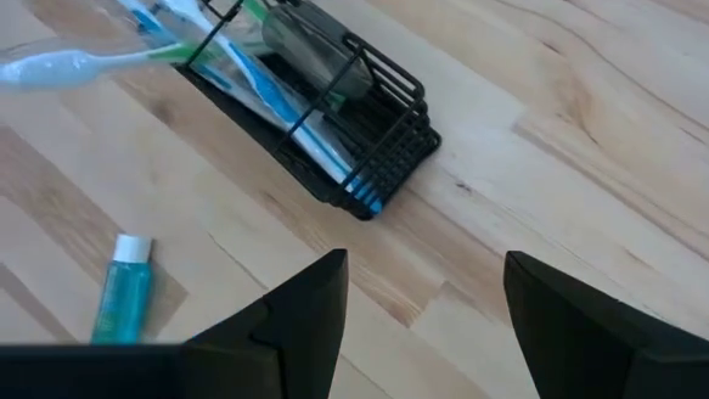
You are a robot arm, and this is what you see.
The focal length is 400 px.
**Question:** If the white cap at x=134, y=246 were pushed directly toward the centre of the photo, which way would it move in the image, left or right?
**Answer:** Right

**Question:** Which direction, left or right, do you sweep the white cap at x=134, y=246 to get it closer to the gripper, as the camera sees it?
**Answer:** Right

